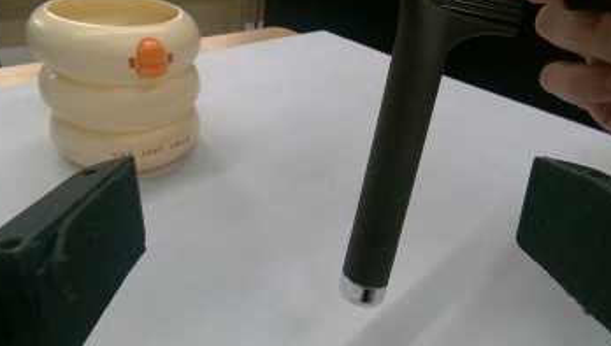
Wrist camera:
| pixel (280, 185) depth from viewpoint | 11 inches. |
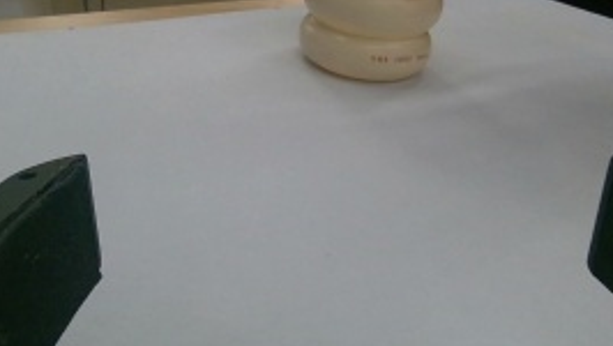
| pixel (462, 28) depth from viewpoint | 20 inches. |
